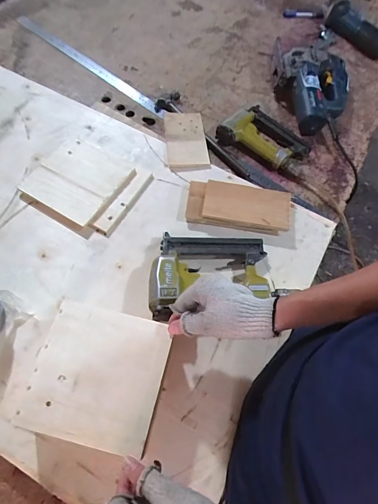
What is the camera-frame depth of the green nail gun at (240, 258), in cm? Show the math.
Edge pixels: (157, 320), (299, 290)
Actual size parallel to the image plane ≈ 26.0 cm
Size in the image = √((299 − 157)² + (320 − 290)²) = 145 px
Focal length ≈ 340 px
Distance from the camera = focal length × actual size ÷ size in the image = 340 × 26.0 ÷ 145 = 61.0 cm
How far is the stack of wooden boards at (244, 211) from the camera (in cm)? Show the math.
Edge pixels: (187, 199), (290, 215)
Actual size parallel to the image plane ≈ 21.6 cm
Size in the image = √((290 − 187)² + (215 − 199)²) = 104 px
Distance from the camera = focal length × actual size ÷ size in the image = 340 × 21.6 ÷ 104 = 70.6 cm
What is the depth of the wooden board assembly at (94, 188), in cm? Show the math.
Edge pixels: (42, 160), (129, 211)
Actual size parallel to the image plane ≈ 21.2 cm
Size in the image = √((129 − 42)² + (211 − 160)²) = 101 px
Distance from the camera = focal length × actual size ÷ size in the image = 340 × 21.2 ÷ 101 = 71.4 cm
